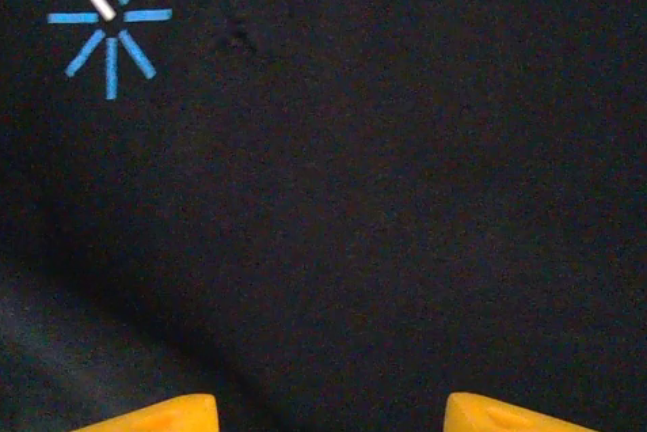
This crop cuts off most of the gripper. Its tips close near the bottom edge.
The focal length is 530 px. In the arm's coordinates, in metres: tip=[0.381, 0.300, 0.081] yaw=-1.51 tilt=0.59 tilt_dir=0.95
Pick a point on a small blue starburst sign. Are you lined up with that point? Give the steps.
Small blue starburst sign: pixel (109, 16)
Spot straight below the gripper: (424, 333)
Error right in the picture ≈ -0.110 m
Error up in the picture ≈ 0.096 m
Picture right, in the arm's axes = (cos(yaw), sin(yaw)) = (cos(-1.51), sin(-1.51)) = (0.061, -0.998)
Picture up, in the arm's axes = (-sin(yaw), cos(yaw)) = (0.998, 0.061)
Move = error right × picture right + error up × picture up = -0.110 × (0.061, -0.998) + 0.096 × (0.998, 0.061) = (0.089, 0.116) m
Goal = tip + move = (0.381, 0.300) + (0.089, 0.116) = (0.470, 0.416) m
Distance to move = √(0.089² + 0.116²) = 0.146 m
Lined up (within 0.02 m)? 0.146 ≥ 0.02, so no
